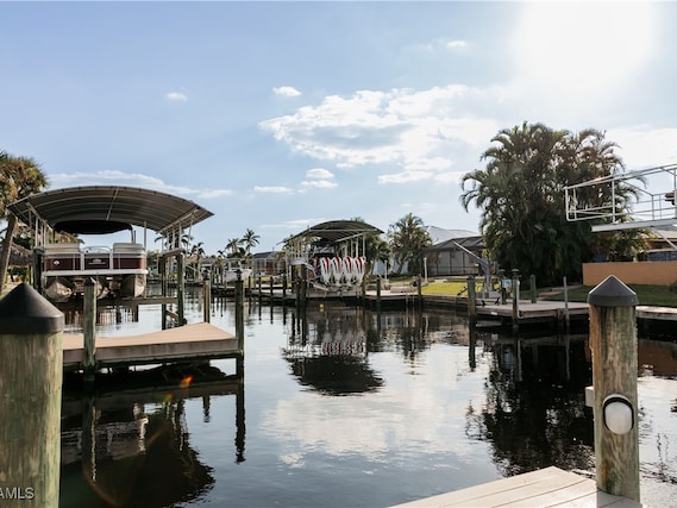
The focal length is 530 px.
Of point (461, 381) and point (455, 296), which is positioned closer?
point (461, 381)

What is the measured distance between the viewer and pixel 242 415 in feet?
33.4

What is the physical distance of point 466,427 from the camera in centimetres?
914

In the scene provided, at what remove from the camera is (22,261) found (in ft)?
143

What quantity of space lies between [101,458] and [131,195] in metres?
10.9

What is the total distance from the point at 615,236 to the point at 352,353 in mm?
23034

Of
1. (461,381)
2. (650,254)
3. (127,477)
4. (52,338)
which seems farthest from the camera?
(650,254)

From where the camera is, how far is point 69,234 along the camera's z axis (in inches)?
957

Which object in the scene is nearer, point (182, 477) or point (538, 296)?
point (182, 477)

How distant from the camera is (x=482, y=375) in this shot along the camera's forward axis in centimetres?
1357

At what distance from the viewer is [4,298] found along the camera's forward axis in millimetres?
2567

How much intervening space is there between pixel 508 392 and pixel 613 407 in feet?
26.9

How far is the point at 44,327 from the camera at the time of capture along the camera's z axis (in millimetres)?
2587

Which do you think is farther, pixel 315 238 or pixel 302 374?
pixel 315 238

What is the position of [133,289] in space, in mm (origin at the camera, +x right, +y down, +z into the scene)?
(-6928, 1210, 17774)

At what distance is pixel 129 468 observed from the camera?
294 inches

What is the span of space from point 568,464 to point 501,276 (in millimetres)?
18250

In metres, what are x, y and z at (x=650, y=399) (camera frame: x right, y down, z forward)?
(6.30, 2.94, 10.73)

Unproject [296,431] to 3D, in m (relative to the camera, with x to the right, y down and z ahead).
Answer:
(-0.72, 3.07, 9.11)

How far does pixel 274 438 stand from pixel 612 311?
6217mm

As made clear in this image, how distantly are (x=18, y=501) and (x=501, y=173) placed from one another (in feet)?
113

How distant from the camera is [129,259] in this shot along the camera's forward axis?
57.0 ft

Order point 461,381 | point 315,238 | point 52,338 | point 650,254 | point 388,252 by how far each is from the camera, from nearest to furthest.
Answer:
point 52,338
point 461,381
point 650,254
point 315,238
point 388,252
